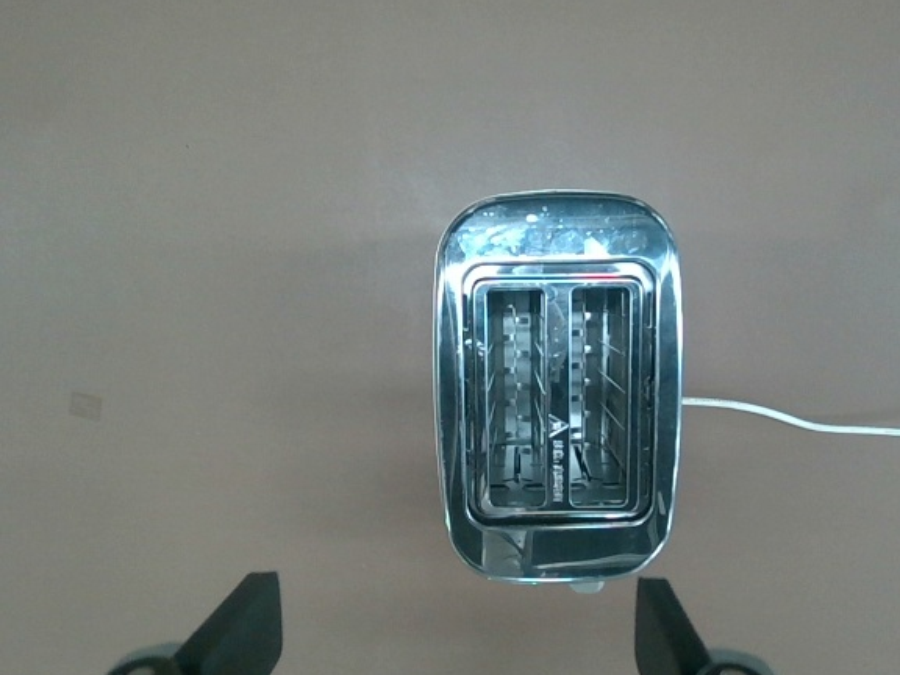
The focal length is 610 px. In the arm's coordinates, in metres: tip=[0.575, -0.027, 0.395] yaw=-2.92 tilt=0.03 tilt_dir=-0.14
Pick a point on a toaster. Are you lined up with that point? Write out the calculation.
Toaster: pixel (557, 410)
Spot straight below the gripper: (492, 426)
Offset right in the picture ≈ 0.041 m
Offset up in the picture ≈ 0.011 m
Picture right, in the arm's axes = (cos(yaw), sin(yaw)) = (cos(-2.92), sin(-2.92)) = (-0.976, -0.220)
Picture up, in the arm's axes = (-sin(yaw), cos(yaw)) = (0.220, -0.976)
Move = offset right × picture right + offset up × picture up = 0.041 × (-0.976, -0.220) + 0.011 × (0.220, -0.976) = (-0.038, -0.020) m
Target = tip + move = (0.575, -0.027) + (-0.038, -0.020) = (0.537, -0.047) m
Length of the move = √((-0.038)² + (-0.020)²) = 0.043 m
Lined up (within 0.02 m)? 0.043 ≥ 0.02, so no
